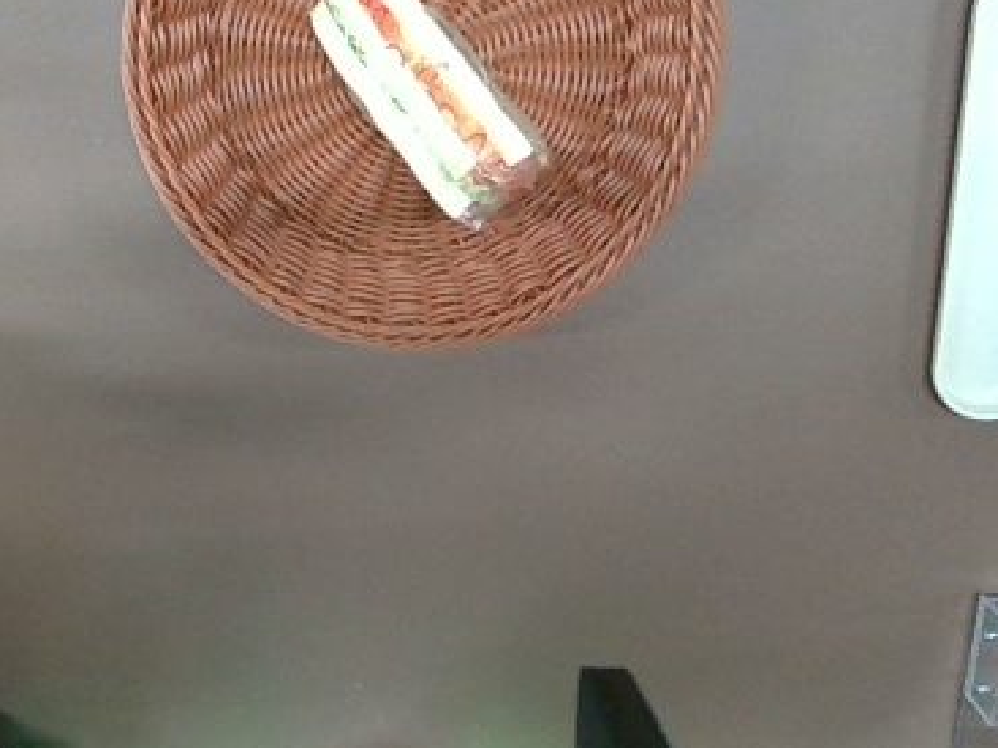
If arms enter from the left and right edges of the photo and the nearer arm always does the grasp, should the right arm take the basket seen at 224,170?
no

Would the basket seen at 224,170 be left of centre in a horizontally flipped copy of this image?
no

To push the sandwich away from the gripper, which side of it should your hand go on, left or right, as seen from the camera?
left

